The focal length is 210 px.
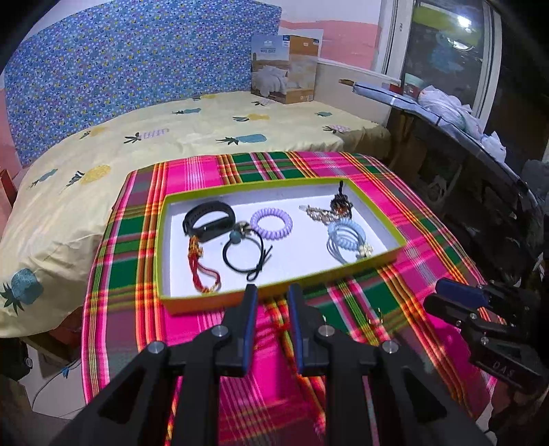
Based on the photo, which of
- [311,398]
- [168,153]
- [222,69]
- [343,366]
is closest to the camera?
[343,366]

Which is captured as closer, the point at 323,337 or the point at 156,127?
the point at 323,337

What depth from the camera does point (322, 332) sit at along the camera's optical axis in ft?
0.248

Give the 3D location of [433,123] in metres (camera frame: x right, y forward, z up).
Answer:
(0.454, 0.397, 0.315)

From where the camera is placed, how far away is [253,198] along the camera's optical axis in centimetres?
29.1

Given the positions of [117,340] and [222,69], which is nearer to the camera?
[117,340]

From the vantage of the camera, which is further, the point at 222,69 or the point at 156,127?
the point at 222,69

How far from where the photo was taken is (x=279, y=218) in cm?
27.8

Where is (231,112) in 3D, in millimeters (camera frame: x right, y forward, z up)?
(-208, 941, 639)

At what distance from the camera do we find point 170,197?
0.247m

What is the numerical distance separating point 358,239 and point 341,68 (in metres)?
1.425

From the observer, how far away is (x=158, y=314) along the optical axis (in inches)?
6.69

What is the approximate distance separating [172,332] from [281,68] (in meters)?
1.480

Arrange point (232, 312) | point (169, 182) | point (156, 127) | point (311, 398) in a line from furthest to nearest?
point (156, 127)
point (169, 182)
point (311, 398)
point (232, 312)

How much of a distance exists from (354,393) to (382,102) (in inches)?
28.09

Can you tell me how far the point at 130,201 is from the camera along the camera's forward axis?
0.274 metres

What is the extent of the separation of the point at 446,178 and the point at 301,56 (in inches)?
48.13

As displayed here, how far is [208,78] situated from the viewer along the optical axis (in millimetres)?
1096

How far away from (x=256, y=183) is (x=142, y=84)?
1.241 meters

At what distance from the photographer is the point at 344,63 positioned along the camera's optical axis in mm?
1032

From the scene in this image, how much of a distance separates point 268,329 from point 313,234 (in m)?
0.135

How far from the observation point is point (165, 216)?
232mm

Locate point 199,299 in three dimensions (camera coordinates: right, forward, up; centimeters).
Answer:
(-5.9, 16.0, -5.2)
